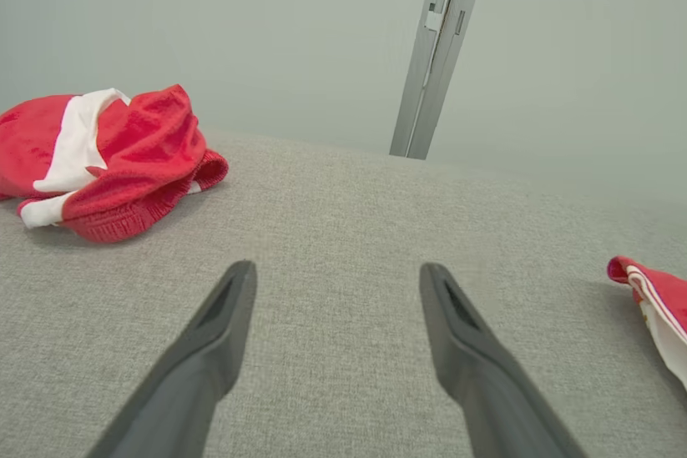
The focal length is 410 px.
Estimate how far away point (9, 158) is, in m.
0.28
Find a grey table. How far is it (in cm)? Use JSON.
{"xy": [334, 209], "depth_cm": 32.9}
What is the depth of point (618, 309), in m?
0.27
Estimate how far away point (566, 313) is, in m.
0.26
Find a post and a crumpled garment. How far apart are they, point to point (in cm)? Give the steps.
Post: pixel (430, 59), depth ≈ 68.0 cm
Crumpled garment: pixel (125, 150), depth ≈ 26.7 cm
Offset across the image ≈ 40.0 cm
Depth offset = 68.0 - 26.7 = 41.3 cm
Straight-line distance = √(offset across the image² + depth offset²) = √(40.0² + 41.3²) = 57.5 cm
